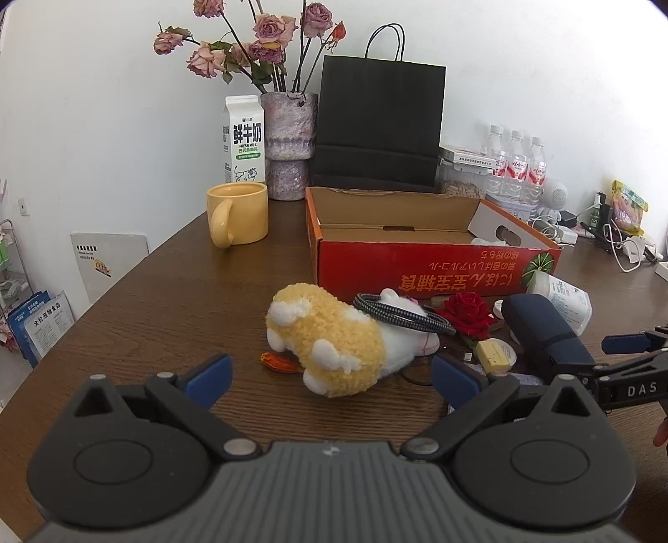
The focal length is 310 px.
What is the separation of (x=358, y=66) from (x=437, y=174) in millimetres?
288

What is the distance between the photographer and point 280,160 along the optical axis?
24.60 inches

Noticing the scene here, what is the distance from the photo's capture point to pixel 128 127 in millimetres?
700

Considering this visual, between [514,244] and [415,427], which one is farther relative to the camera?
[514,244]

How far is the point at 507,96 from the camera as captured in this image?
583 mm

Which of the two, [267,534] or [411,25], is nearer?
[267,534]

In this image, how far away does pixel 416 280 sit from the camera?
326 mm

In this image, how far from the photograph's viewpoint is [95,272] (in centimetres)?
95.5

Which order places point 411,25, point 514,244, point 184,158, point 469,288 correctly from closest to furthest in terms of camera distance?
1. point 469,288
2. point 514,244
3. point 411,25
4. point 184,158

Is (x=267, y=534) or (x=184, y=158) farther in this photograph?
(x=184, y=158)

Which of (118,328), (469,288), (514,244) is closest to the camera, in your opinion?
(118,328)

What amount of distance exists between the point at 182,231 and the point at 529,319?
52.4cm

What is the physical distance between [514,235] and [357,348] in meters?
0.379

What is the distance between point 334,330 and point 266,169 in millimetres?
553

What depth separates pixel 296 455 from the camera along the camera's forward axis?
0.184 feet

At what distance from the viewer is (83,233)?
879 mm

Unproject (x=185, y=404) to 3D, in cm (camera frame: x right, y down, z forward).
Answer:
(-4.0, 3.5, 7.4)

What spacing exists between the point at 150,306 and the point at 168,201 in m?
0.628

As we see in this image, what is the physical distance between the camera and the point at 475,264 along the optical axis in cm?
32.5

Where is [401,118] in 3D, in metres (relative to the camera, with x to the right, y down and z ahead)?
(0.140, -0.324, 0.559)

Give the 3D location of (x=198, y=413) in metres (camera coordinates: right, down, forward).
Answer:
(-0.035, 0.035, 0.071)

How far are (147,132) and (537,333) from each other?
979mm

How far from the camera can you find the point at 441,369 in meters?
0.122
